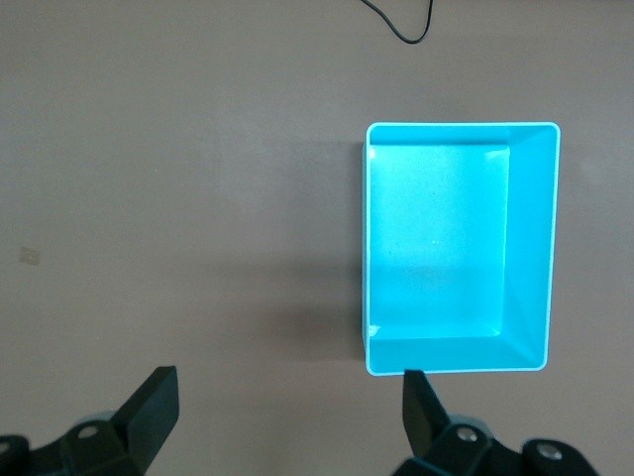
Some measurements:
Give me the range from the camera to point (573, 184).
58.0 cm.
Estimate depth: the box near (531, 247).
52.3 cm.
the depth at point (63, 102)?
54.4 cm.
Checking: how far is point (452, 362) from my camera right now?
51.9 cm.
